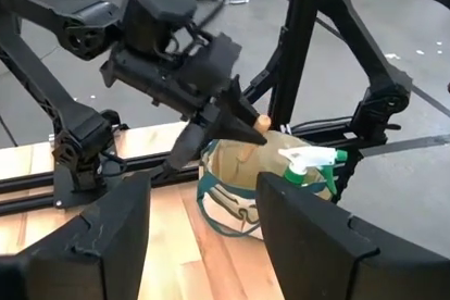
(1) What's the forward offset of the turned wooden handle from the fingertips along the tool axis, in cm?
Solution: 31.0 cm
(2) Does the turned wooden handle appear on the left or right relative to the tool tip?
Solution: Right
